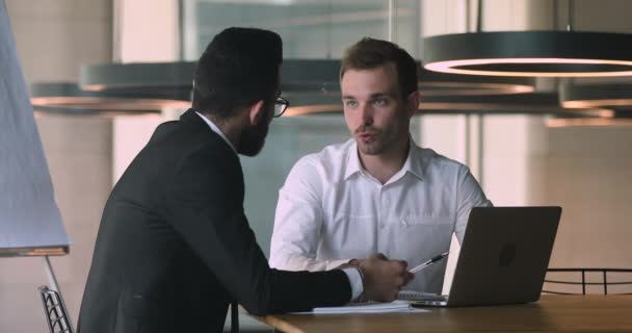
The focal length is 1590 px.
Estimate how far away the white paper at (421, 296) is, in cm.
461.7
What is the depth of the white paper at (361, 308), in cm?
412.8
